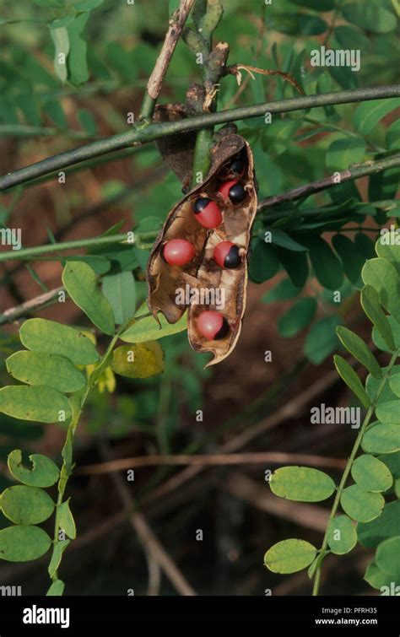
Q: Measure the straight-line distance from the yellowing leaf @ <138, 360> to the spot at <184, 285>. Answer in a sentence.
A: A straight line from the yellowing leaf @ <138, 360> to the spot at <184, 285> would be 1.9 cm long.
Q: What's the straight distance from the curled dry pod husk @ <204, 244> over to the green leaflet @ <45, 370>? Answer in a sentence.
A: The distance separating the curled dry pod husk @ <204, 244> and the green leaflet @ <45, 370> is roughly 3.9 cm.
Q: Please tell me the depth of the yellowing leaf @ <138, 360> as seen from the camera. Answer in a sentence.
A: The yellowing leaf @ <138, 360> is at a depth of 23.9 cm.
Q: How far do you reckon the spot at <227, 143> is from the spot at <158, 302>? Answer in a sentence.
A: Between the spot at <227, 143> and the spot at <158, 302>, the distance is 3.2 cm.
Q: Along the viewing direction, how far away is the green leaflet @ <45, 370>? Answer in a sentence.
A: The estimated depth of the green leaflet @ <45, 370> from the camera is 22.8 cm.
